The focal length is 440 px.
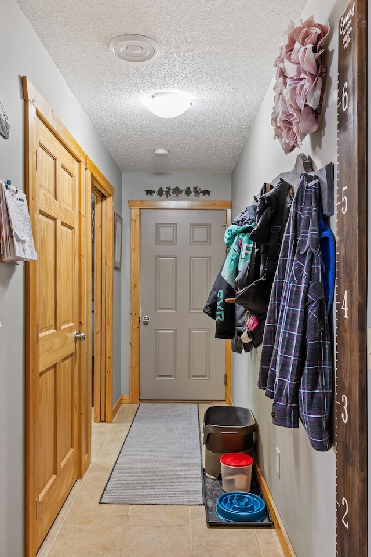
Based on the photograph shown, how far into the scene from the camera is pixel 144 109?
2.90 meters

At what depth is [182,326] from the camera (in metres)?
4.59

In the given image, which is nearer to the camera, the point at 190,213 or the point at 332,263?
the point at 332,263

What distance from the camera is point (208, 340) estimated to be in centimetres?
459

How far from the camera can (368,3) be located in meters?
1.11

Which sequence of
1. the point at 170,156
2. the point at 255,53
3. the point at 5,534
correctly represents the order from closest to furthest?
the point at 5,534 < the point at 255,53 < the point at 170,156

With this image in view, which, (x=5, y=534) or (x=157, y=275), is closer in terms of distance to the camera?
(x=5, y=534)

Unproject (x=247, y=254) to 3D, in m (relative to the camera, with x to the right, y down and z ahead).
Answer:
(0.34, -0.13, 2.39)

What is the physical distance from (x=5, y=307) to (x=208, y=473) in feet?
5.90

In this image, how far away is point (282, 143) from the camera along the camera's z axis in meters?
1.80

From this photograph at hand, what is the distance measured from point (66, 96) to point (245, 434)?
228 centimetres

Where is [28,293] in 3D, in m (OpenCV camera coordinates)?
(-0.66, 0.06, 1.86)

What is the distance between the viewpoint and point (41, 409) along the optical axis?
6.88 ft

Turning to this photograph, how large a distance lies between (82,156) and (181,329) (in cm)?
229

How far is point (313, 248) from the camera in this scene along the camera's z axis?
1412mm

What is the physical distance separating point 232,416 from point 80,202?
1.81 m

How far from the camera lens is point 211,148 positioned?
12.2ft

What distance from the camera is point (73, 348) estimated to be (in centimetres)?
265

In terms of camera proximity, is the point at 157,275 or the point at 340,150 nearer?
the point at 340,150

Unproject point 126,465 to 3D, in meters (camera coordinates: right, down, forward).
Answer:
(-0.40, 1.27, 3.00)

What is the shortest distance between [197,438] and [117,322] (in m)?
1.39

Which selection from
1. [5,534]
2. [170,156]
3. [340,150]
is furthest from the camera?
[170,156]

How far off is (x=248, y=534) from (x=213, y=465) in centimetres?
60
